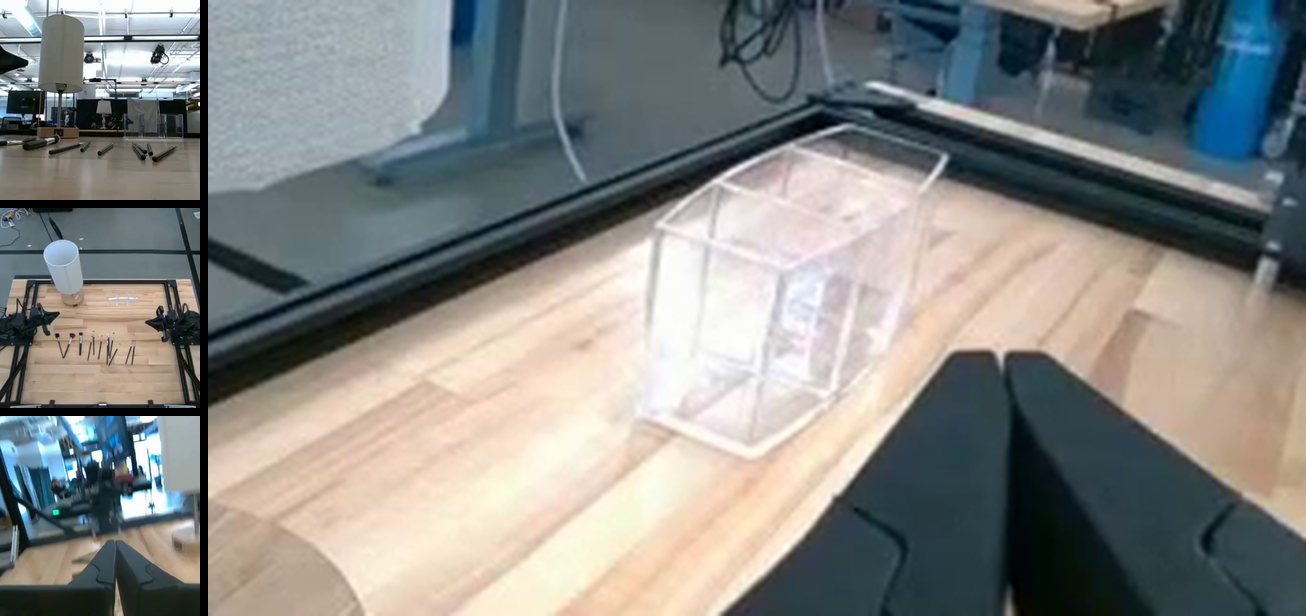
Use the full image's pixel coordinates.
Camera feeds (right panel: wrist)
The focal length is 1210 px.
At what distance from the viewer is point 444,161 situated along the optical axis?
9.661 feet

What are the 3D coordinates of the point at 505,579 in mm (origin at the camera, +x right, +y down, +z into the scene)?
(-72, 78, 370)

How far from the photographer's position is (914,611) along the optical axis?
0.063 metres

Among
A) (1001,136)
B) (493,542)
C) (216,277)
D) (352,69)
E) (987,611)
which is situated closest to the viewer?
(987,611)

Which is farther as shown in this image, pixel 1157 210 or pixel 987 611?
pixel 1157 210

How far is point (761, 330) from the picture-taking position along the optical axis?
1.534 feet

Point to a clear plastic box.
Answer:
(777, 285)

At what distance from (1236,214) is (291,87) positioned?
66.9 cm

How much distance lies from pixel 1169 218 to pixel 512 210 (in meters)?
0.395

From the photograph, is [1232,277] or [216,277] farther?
[216,277]

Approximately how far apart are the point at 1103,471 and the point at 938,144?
736mm

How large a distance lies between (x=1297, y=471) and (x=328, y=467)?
0.374 meters

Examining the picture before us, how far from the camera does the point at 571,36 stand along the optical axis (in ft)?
12.078

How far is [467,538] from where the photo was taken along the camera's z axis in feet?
1.261

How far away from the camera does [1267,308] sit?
25.78 inches

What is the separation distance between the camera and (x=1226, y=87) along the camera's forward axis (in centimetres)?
342.3

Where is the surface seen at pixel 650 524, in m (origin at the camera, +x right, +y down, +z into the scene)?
(-0.033, 0.069, 0.403)

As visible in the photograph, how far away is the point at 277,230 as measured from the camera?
8.384 feet
